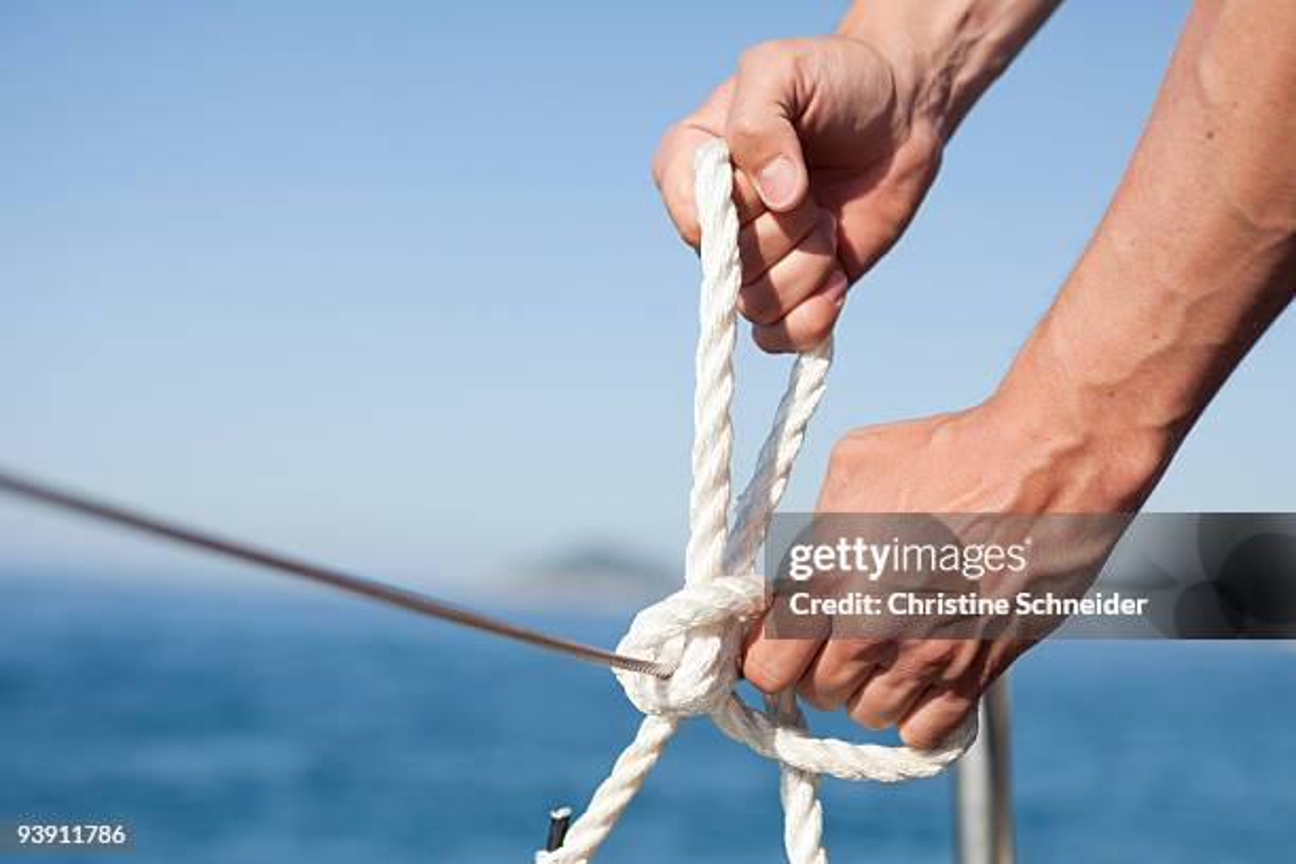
Input: What depth would a depth sensor at the camera report for the rope knot (cm)?
Output: 88.9 cm
Input: Estimate, in the real 3D scene, the distance from the surface at (1246, 534) to the rope knot near (691, 644). [cm]
Output: 20.4 cm
Input: Give me the range from the camera to the surface at (966, 693). [cm]
Output: 89.3 cm
Input: What's the spatial distance between the surface at (896, 646) and the surface at (966, 693) (cm)?
Output: 3.8 cm
